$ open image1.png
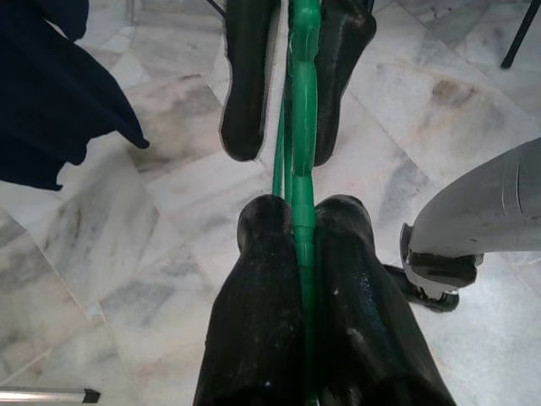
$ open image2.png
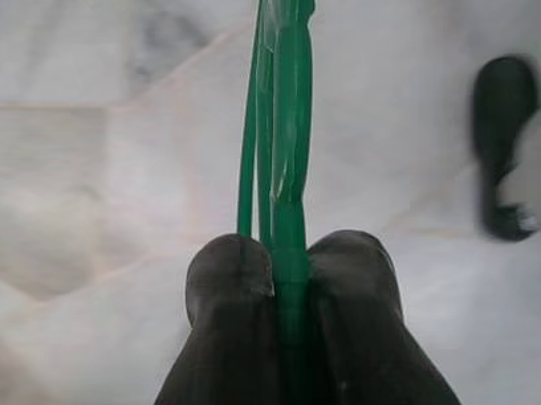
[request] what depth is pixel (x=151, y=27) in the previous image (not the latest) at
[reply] 1.092 metres.
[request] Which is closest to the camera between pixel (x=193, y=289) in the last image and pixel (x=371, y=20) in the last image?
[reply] Pixel (x=193, y=289) in the last image.
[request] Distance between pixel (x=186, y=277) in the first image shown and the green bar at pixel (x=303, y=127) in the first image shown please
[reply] 0.793 metres.
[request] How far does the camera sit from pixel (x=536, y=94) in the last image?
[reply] 0.555 metres.
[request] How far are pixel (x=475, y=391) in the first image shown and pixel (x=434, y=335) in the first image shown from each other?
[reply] 0.118 metres.
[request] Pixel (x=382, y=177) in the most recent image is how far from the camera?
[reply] 0.602 metres.
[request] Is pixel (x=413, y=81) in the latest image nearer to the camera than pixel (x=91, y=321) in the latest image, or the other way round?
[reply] Pixel (x=413, y=81) in the latest image.
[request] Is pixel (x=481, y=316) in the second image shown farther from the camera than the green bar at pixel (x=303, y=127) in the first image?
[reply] Yes.
